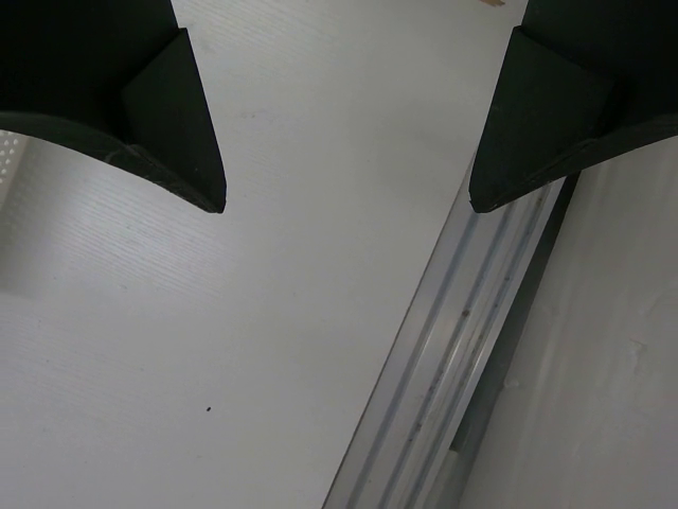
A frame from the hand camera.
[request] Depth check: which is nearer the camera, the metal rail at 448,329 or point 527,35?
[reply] Point 527,35
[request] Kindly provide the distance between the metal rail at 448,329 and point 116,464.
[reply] 33.8 cm
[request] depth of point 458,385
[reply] 41.4 cm
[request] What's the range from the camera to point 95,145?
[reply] 8.4 cm
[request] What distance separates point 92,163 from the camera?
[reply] 36.7 cm
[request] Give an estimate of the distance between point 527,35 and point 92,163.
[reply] 37.2 cm
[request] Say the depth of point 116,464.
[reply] 38.0 cm
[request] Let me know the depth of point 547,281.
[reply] 42.5 cm
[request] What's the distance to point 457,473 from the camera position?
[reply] 43.5 cm
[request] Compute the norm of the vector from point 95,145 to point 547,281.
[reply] 43.7 cm
